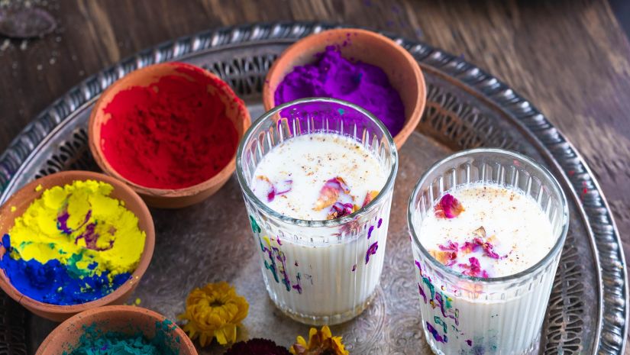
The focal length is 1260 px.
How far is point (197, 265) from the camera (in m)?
0.649
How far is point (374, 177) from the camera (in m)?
0.583
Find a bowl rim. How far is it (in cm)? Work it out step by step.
Pixel: (158, 191)
Endpoints: (88, 137), (250, 125)
Apparent span = √((250 - 88)² + (137 - 125)²) = 162 px
Actual span ≈ 8.3 cm
Depth = focal length × actual span / apparent span = 1260 × 8.3 / 162 = 64.6 cm
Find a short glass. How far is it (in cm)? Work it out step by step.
Pixel: (319, 247)
Endpoints: (313, 98), (325, 324)
Apparent span = √((325 - 313)² + (324 - 98)²) = 226 px
Actual span ≈ 10.6 cm
Depth = focal length × actual span / apparent span = 1260 × 10.6 / 226 = 59.1 cm
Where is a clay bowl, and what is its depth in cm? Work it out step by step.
Pixel: (363, 53)
Endpoints: (284, 51), (423, 83)
Apparent span = √((423 - 284)² + (83 - 51)²) = 143 px
Actual span ≈ 7.7 cm
Depth = focal length × actual span / apparent span = 1260 × 7.7 / 143 = 67.8 cm
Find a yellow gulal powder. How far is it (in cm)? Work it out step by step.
Pixel: (80, 230)
Endpoints: (16, 223), (144, 238)
Apparent span = √((144 - 16)² + (238 - 223)²) = 129 px
Actual span ≈ 6.4 cm
Depth = focal length × actual span / apparent span = 1260 × 6.4 / 129 = 62.5 cm
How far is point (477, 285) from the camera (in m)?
0.543
